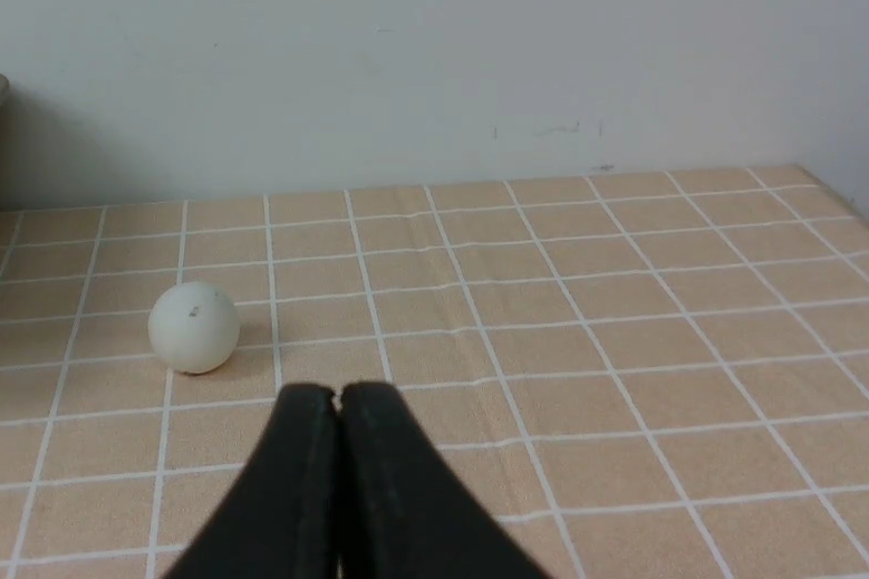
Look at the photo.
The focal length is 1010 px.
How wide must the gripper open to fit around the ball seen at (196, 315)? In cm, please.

Maybe 3.8 cm.

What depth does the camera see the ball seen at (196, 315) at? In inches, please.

16.7 in.

